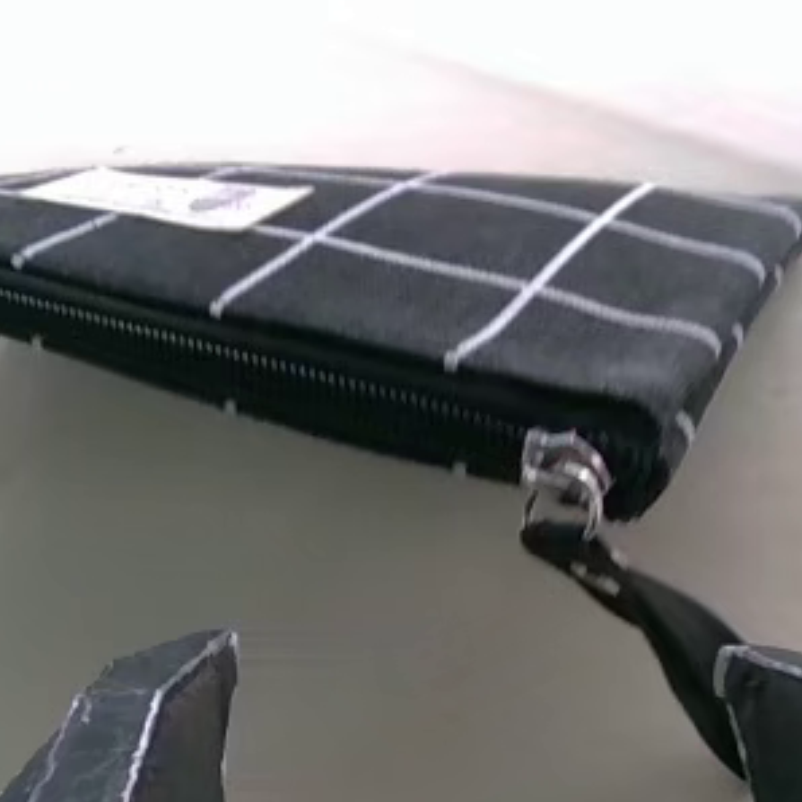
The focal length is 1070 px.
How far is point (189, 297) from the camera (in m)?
0.152
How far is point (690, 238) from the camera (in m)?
0.181
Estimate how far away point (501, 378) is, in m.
0.127
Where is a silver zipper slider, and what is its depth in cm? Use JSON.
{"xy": [566, 480], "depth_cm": 11.6}
